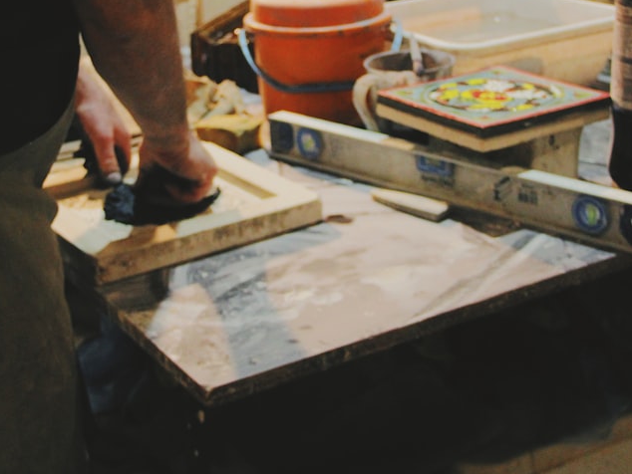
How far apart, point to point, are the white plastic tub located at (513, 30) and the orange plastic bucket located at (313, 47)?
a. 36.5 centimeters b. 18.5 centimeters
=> a
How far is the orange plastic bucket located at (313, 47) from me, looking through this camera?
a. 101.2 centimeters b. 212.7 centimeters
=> b
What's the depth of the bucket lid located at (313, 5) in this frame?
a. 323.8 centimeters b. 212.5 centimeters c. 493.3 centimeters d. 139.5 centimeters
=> b
